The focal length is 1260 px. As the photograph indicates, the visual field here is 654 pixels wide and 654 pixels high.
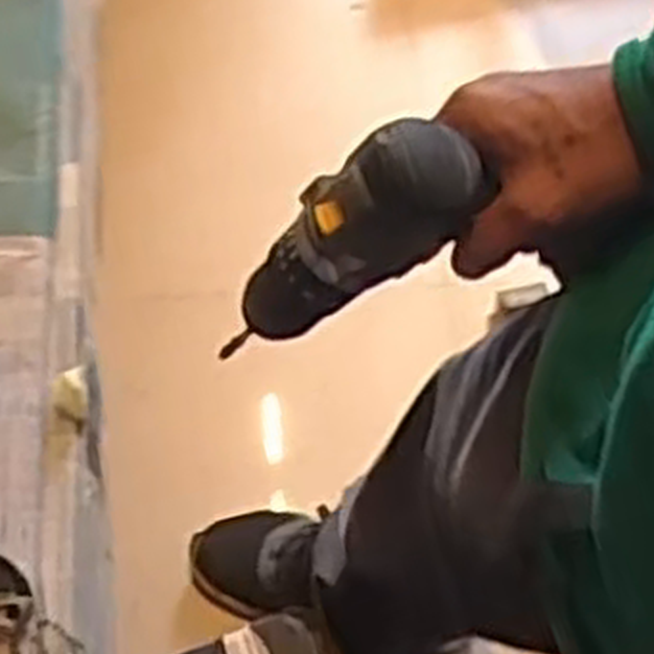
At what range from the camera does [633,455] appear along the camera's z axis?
1.436 ft

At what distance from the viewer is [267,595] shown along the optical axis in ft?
4.255

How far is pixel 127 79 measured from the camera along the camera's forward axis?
1.553m

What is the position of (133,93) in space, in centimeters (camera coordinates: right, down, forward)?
(-24.1, -29.3, 155.2)

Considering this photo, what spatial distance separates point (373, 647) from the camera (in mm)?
1167

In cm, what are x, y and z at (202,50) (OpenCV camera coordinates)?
(-16.0, -35.6, 160.4)

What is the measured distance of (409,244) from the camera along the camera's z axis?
0.598m

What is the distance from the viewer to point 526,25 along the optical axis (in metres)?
1.631

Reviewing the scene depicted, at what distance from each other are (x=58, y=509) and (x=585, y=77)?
31.6 cm

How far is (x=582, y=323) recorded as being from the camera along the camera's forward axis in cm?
59.4

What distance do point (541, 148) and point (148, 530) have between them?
95.6 centimetres

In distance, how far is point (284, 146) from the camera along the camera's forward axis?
1573 millimetres

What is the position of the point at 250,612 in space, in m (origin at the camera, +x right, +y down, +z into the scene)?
(-0.080, 0.286, 1.314)

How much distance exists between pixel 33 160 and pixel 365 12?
1044 millimetres

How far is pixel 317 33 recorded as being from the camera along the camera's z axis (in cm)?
163.1

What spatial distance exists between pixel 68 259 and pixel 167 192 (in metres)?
0.847
